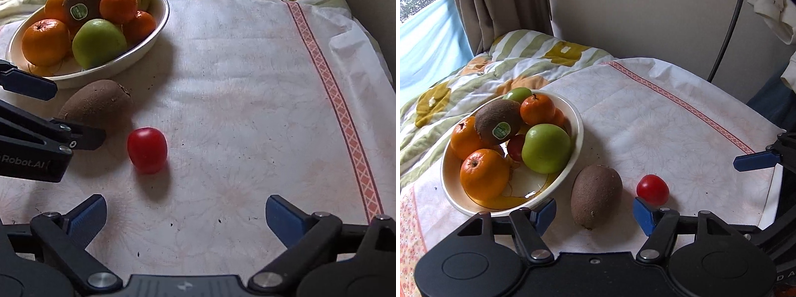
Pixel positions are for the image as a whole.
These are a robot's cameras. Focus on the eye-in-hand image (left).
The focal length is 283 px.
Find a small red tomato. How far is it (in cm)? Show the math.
Location: (147, 149)
Edges: (143, 127), (152, 174)
Size in the image = sqrt((152 - 143)^2 + (174 - 127)^2) = 48 px
Physical size ≈ 3.6 cm
Depth = focal length * physical size / size in the image = 283 * 3.6 / 48 = 21.2 cm
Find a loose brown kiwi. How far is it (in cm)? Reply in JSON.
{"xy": [97, 104], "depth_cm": 21.5}
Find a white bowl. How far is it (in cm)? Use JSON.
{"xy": [159, 24], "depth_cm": 27.5}
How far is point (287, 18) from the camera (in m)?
0.329
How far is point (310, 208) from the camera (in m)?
0.191
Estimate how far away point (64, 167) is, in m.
0.140
